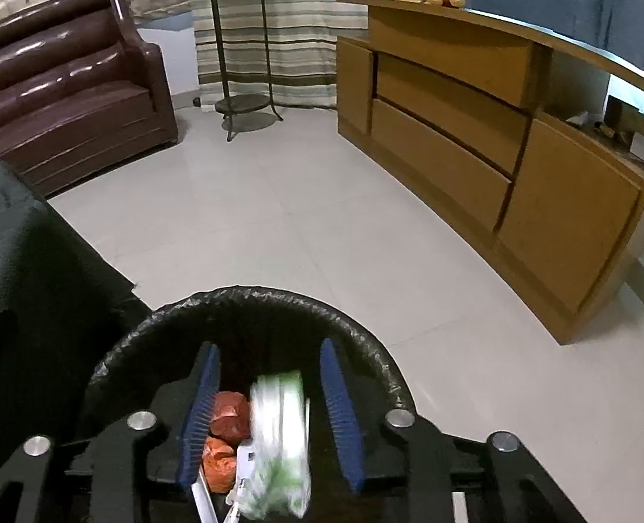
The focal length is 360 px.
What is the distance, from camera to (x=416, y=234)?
110.7 centimetres

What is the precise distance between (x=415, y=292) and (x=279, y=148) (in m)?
0.96

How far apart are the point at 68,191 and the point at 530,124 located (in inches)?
69.92

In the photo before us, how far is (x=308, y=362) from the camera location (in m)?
0.27

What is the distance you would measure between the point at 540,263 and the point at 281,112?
5.178 ft

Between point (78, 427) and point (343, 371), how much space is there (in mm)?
223

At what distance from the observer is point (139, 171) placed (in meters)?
1.44

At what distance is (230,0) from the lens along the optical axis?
146.8 centimetres

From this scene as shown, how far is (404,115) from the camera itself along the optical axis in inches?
44.52

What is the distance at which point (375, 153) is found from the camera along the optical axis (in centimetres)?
141.7

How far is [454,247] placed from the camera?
41.96 inches

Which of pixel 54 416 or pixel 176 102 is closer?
pixel 54 416

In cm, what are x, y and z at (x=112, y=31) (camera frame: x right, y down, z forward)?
(-111.9, -131.7, 144.9)

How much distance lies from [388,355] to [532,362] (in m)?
0.74

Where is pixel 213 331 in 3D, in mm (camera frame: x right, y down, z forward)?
(-89, 57, 281)

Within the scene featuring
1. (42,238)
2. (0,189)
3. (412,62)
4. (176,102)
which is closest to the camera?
(42,238)

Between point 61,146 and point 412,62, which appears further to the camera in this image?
point 61,146

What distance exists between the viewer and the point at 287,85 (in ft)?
5.92

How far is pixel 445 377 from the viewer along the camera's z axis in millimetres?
743

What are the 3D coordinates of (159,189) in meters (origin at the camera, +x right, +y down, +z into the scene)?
(-0.647, -0.294, 1.322)

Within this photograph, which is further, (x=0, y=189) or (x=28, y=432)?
(x=0, y=189)

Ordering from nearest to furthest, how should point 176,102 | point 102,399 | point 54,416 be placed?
point 54,416
point 102,399
point 176,102

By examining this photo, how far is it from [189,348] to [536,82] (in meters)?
0.84
